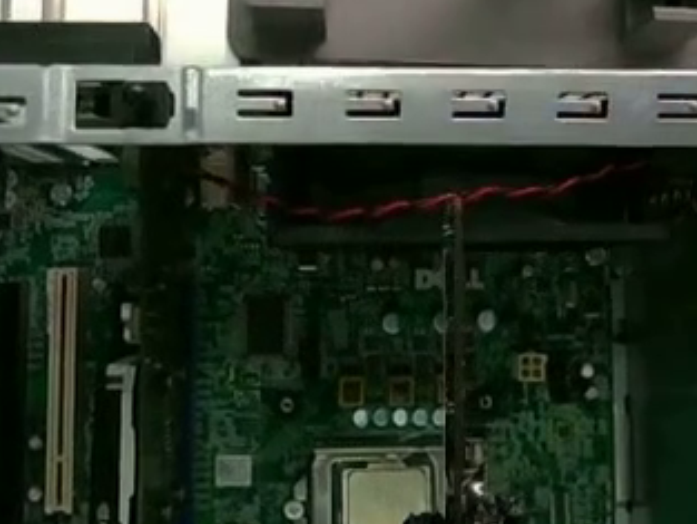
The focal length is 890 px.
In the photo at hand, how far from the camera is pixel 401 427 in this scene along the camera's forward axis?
334 millimetres

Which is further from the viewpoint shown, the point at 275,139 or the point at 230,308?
the point at 230,308

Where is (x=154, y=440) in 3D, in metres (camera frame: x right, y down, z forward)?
(-0.058, 0.054, 0.275)

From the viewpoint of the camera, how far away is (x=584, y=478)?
1.108 feet

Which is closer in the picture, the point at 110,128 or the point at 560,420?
the point at 110,128

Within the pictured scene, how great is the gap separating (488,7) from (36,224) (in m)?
0.19

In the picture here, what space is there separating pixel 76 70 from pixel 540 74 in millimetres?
95

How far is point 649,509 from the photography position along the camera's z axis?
32.6cm

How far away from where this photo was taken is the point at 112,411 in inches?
10.47

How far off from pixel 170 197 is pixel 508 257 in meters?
0.13

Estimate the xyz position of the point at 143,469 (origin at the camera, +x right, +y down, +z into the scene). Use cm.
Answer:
(-5.9, 6.0, 26.4)

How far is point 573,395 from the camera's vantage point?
0.34m

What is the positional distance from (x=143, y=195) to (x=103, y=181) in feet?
0.25

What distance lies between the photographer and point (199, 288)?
335 mm

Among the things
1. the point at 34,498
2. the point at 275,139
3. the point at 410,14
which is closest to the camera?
the point at 275,139

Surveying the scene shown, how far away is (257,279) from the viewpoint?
33.6 cm

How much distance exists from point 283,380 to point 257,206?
0.07 meters

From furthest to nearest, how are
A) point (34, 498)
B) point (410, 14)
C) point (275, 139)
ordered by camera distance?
point (410, 14) → point (34, 498) → point (275, 139)

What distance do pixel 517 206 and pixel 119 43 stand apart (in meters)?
0.10

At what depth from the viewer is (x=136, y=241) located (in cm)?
26.5

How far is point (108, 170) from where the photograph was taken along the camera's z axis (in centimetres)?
33.6

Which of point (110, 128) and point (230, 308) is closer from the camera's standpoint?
point (110, 128)

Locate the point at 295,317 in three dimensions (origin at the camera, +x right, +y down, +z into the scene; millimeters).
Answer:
(-20, 21, 336)
